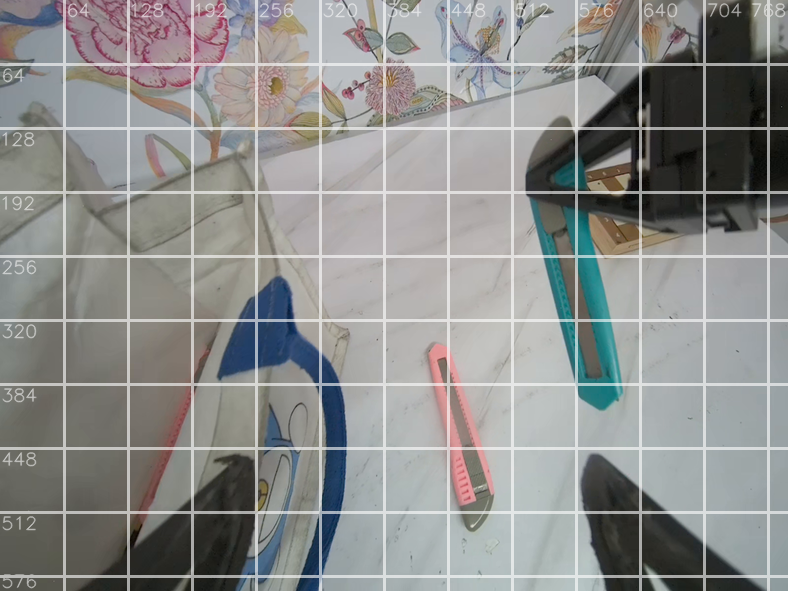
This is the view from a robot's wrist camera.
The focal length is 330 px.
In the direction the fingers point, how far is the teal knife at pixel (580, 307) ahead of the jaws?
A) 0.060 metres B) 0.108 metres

B)

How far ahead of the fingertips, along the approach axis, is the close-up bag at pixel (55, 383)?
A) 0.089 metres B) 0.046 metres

A)

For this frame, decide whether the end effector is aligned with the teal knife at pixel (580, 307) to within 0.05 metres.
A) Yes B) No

B)

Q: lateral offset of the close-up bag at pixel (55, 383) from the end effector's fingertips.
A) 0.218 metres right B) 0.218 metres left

B)

